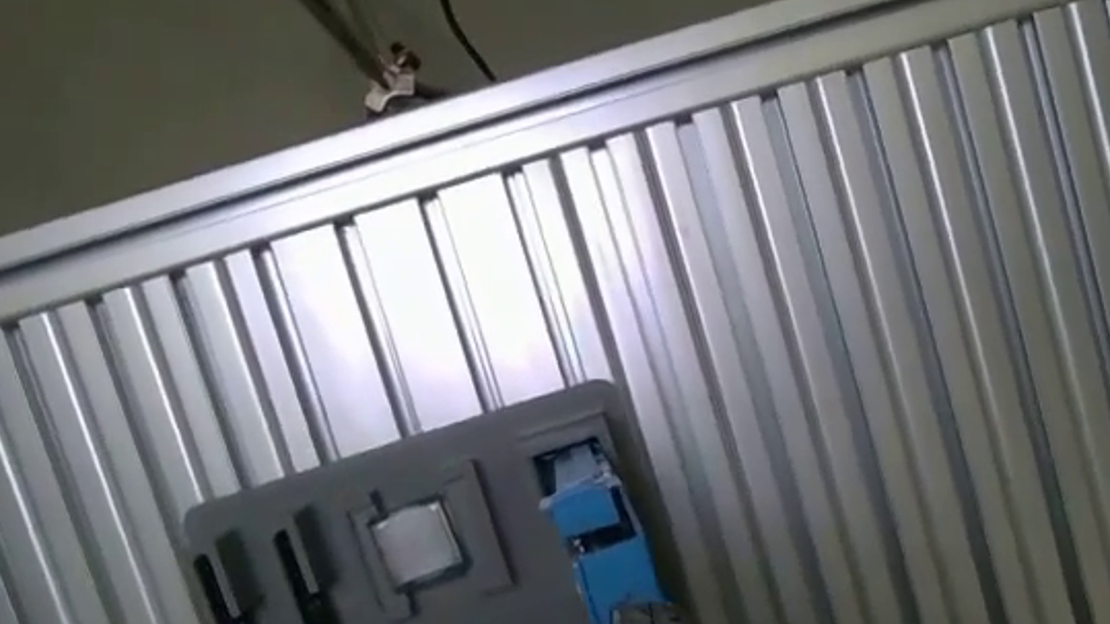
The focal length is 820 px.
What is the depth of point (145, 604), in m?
0.376
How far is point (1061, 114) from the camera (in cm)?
36.5
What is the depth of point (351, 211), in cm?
36.4
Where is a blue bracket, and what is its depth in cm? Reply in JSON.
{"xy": [592, 509], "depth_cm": 21.3}
